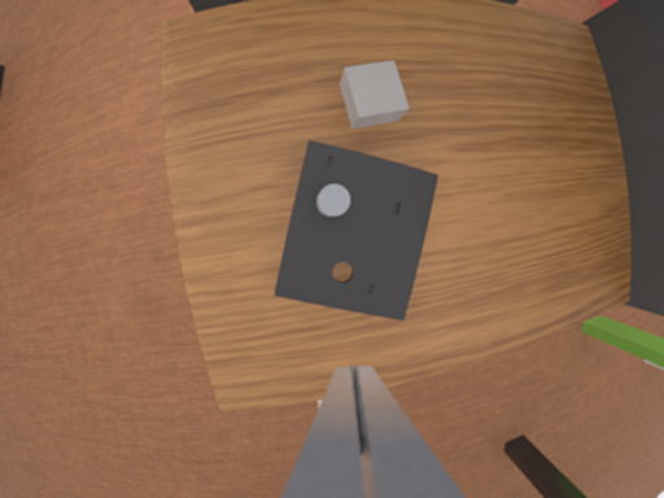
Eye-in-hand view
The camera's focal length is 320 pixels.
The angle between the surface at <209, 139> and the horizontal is 0°.
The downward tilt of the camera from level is 83°.
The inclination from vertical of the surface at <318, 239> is 90°.
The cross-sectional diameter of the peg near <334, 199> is 1.2 inches.
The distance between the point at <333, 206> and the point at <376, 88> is 5.5 inches.
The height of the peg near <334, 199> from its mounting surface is 1.8 inches.
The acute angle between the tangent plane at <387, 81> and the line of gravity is 90°.
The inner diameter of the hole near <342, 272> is 1.0 inches.
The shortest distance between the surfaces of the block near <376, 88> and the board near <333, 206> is 1.1 inches.
